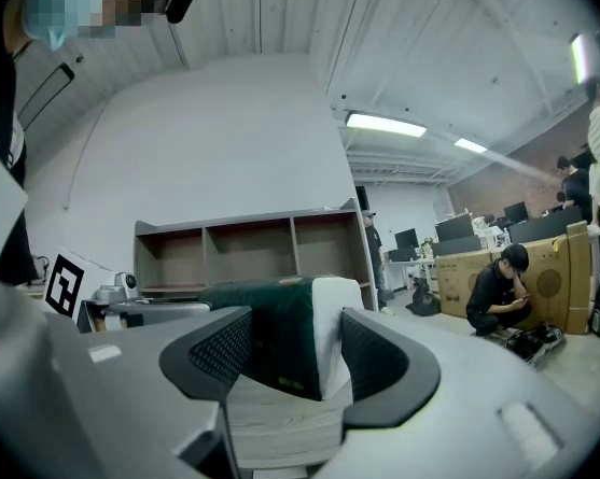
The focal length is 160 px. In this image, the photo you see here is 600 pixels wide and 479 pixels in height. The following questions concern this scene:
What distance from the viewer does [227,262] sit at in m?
0.62

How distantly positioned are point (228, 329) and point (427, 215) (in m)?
5.22

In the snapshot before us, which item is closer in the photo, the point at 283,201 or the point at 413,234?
the point at 283,201

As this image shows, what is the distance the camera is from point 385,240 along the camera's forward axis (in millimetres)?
3551

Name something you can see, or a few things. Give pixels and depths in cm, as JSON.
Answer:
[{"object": "pack", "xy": [275, 333], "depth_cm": 10.5}]

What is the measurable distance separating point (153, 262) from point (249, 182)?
21.48 inches

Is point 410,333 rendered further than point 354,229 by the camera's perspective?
No

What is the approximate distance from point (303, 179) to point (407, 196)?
4350 millimetres

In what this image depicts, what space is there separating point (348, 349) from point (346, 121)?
6.450 ft

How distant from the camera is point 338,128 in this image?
79.17 inches

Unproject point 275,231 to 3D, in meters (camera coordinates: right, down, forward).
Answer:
(-0.102, -0.031, 0.665)

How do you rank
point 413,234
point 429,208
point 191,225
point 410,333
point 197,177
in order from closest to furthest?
point 410,333, point 191,225, point 197,177, point 413,234, point 429,208

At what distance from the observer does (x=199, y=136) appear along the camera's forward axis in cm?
69.0

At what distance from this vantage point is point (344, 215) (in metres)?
0.62

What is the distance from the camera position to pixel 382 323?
81 mm

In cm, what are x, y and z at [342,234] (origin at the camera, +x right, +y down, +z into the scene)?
(18.5, -2.3, 70.4)

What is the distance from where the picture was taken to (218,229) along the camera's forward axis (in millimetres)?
558

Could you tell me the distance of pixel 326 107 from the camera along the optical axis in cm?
84.7
